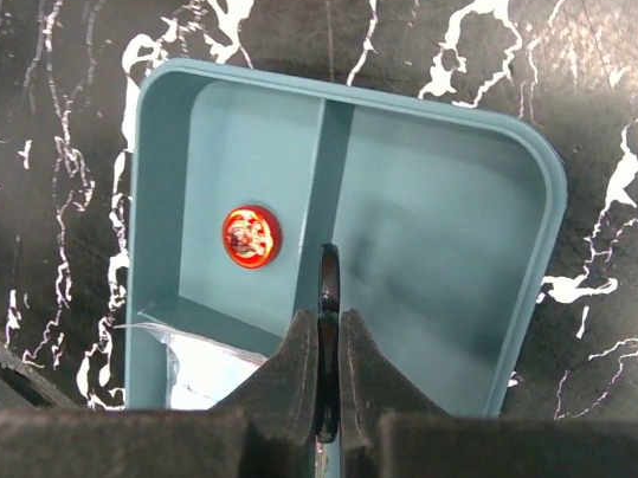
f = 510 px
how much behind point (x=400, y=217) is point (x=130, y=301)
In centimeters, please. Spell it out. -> Four centimetres
